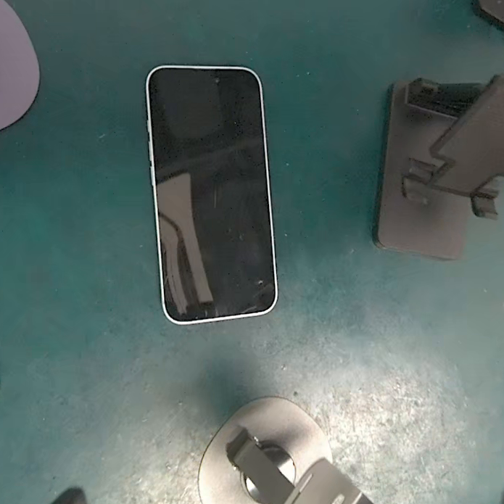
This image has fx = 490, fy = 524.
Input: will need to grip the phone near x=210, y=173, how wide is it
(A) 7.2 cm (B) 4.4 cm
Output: (A)
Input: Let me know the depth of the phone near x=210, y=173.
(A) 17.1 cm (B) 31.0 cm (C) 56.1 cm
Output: (B)
